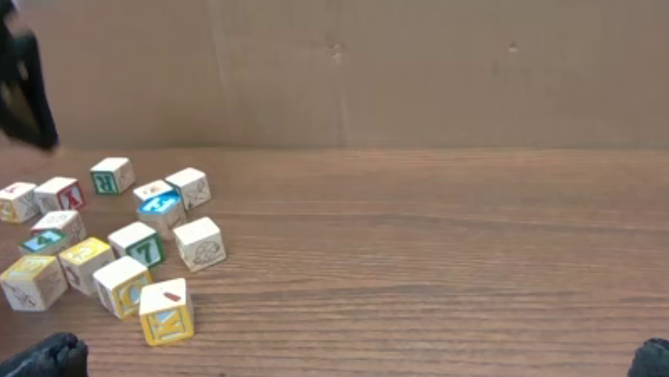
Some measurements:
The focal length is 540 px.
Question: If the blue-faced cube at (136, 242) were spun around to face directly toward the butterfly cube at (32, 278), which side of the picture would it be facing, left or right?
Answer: left

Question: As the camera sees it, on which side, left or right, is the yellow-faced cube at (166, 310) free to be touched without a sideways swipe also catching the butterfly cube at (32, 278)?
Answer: right

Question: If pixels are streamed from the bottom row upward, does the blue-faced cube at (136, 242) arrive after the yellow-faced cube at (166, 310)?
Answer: yes

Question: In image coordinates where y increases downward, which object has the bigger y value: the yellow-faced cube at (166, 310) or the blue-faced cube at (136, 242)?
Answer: the yellow-faced cube

